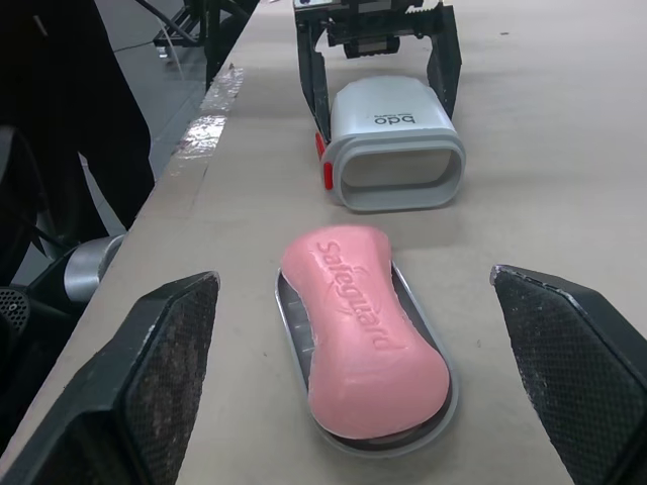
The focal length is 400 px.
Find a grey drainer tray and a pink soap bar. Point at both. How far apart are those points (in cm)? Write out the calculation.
Grey drainer tray: at (389, 447), depth: about 13.1 cm
Pink soap bar: at (378, 378), depth: about 12.5 cm
Offset in the image plane: about 2.5 cm
Depth offset = 13.1 - 12.5 = 0.6 cm
Total distance = sqrt(offset in the image plane^2 + depth offset^2) = sqrt(2.5^2 + 0.6^2) = 2.6 cm
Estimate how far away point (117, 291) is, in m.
0.189
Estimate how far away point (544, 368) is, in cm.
8.0
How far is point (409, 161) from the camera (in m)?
0.204
